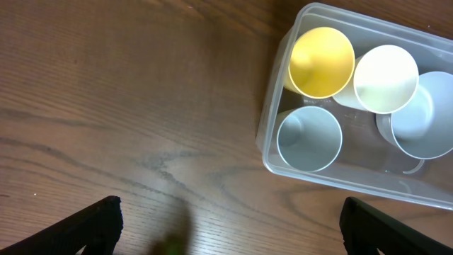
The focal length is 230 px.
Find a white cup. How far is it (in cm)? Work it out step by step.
Pixel: (378, 92)
Endpoints: (356, 66), (409, 100)
Apparent span = √((409 − 356)² + (100 − 66)²) = 63 px
True span ≈ 7.2 cm
Distance from the camera = focal length × true span / apparent span = 230 × 7.2 / 63 = 26.3 cm
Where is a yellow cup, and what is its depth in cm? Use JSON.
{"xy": [323, 59], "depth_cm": 29.5}
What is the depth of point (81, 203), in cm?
33.2
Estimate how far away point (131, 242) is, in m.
0.345
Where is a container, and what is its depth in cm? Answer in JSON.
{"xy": [373, 169], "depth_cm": 36.5}
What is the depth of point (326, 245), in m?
0.374
